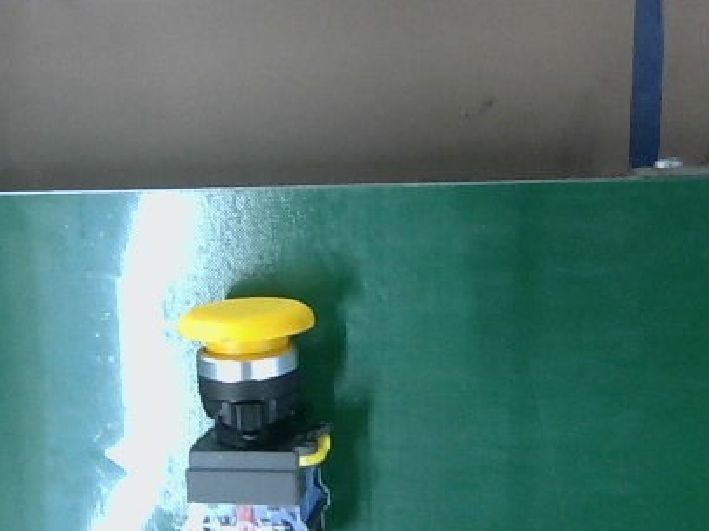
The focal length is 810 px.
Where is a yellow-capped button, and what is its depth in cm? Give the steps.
Position in the image: (247, 327)
Edge pixels: (178, 327), (309, 327)
Apparent size = 309 - 178 = 131 px
True size: about 3.8 cm
Distance from the camera = focal length * true size / apparent size = 810 * 3.8 / 131 = 23.5 cm
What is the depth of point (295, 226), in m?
0.248
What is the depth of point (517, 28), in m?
0.297
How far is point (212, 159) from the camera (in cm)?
32.4
